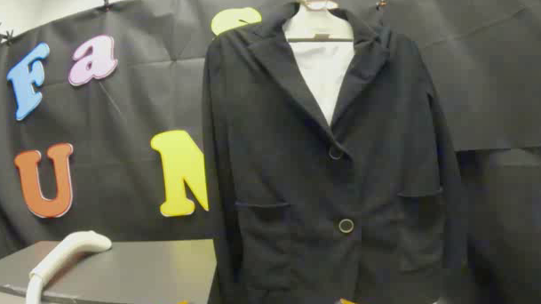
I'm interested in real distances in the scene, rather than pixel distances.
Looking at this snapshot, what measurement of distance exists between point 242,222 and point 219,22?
861 millimetres

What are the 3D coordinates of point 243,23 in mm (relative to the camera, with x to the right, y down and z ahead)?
(-96, -551, 955)

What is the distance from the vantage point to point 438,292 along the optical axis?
38.6 cm

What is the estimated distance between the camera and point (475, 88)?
0.612m

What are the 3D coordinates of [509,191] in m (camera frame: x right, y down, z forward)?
(0.586, 0.078, 0.510)

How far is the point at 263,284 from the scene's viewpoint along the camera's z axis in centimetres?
40.2

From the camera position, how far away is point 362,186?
1.372 feet

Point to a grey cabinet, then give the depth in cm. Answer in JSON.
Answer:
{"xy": [120, 275], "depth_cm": 38.7}

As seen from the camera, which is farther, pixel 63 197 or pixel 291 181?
pixel 63 197

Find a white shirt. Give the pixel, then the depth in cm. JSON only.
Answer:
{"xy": [322, 72], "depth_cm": 45.6}

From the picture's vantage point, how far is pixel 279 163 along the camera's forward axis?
0.429 metres

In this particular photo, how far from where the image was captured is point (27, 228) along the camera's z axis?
30.25 inches

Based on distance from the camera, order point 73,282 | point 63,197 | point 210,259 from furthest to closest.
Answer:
point 63,197, point 210,259, point 73,282

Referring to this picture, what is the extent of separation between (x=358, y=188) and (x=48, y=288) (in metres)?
0.529

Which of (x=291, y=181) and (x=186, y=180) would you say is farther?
(x=186, y=180)

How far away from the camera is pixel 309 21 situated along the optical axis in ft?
1.604

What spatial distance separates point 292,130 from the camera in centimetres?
43.6

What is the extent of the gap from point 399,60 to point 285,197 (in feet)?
1.120

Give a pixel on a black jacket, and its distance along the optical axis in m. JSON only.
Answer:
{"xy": [329, 177], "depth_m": 0.419}

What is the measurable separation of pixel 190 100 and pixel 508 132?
0.929 m
